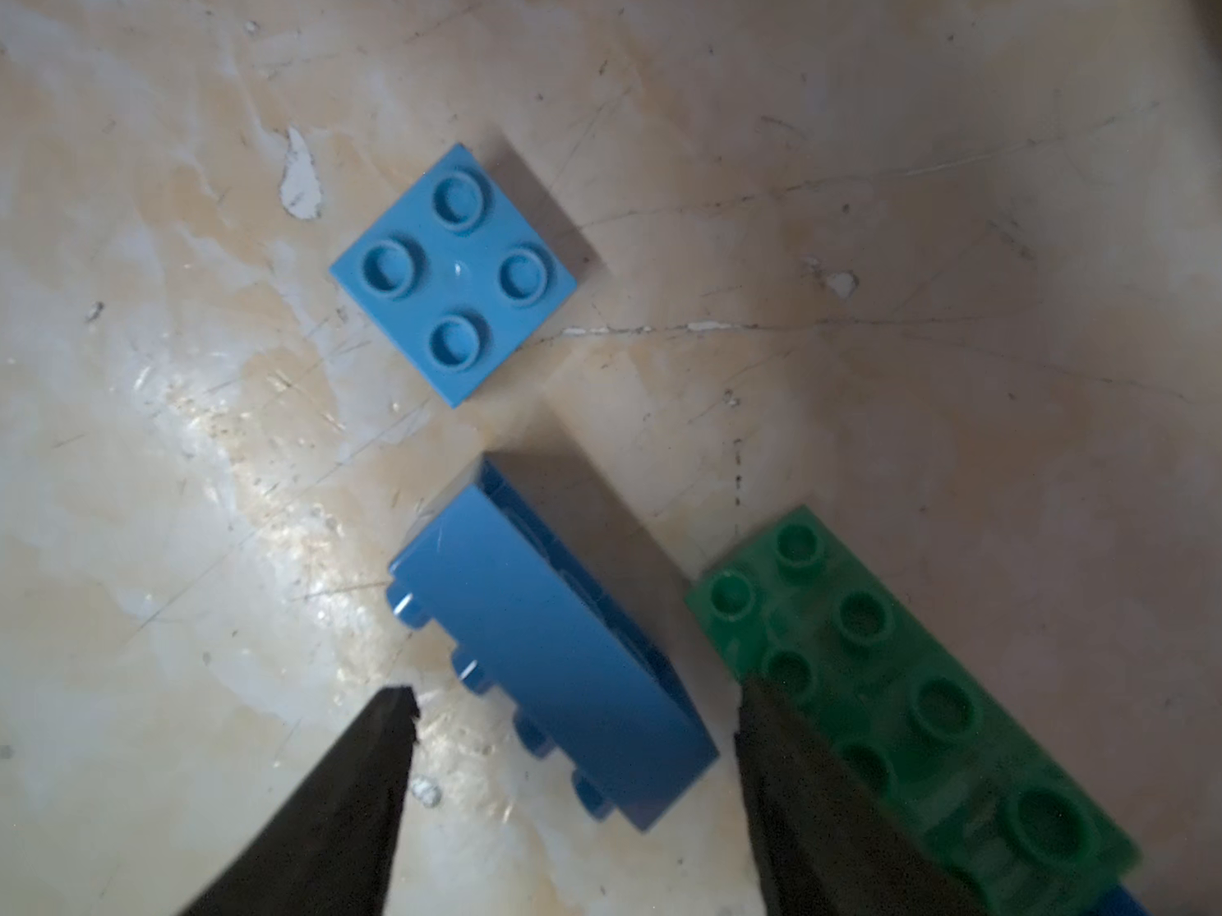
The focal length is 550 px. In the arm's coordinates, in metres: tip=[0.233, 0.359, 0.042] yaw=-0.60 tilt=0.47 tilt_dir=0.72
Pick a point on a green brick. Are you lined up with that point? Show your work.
Green brick: pixel (802, 619)
Going straight down, the gripper lands at: (570, 724)
Error right in the picture ≈ 0.044 m
Error up in the picture ≈ 0.016 m
Picture right, in the arm's axes = (cos(yaw), sin(yaw)) = (cos(-0.60), sin(-0.60)) = (0.825, -0.565)
Picture up, in the arm's axes = (-sin(yaw), cos(yaw)) = (0.565, 0.825)
Move = error right × picture right + error up × picture up = 0.044 × (0.825, -0.565) + 0.016 × (0.565, 0.825) = (0.045, -0.012) m
Target = tip + move = (0.233, 0.359) + (0.045, -0.012) = (0.278, 0.347) m
Length of the move = √(0.045² + (-0.012)²) = 0.047 m
Lined up (within 0.02 m)? 0.047 ≥ 0.02, so no
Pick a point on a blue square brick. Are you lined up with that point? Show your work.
Blue square brick: pixel (457, 277)
Going straight down, the gripper lands at: (570, 724)
Error right in the picture ≈ -0.021 m
Error up in the picture ≈ 0.074 m
Picture right, in the arm's axes = (cos(yaw), sin(yaw)) = (cos(-0.60), sin(-0.60)) = (0.825, -0.565)
Picture up, in the arm's axes = (-sin(yaw), cos(yaw)) = (0.565, 0.825)
Move = error right × picture right + error up × picture up = -0.021 × (0.825, -0.565) + 0.074 × (0.565, 0.825) = (0.024, 0.073) m
Target = tip + move = (0.233, 0.359) + (0.024, 0.073) = (0.257, 0.432) m
Length of the move = √(0.024² + 0.073²) = 0.077 m
Lined up (within 0.02 m)? 0.077 ≥ 0.02, so no
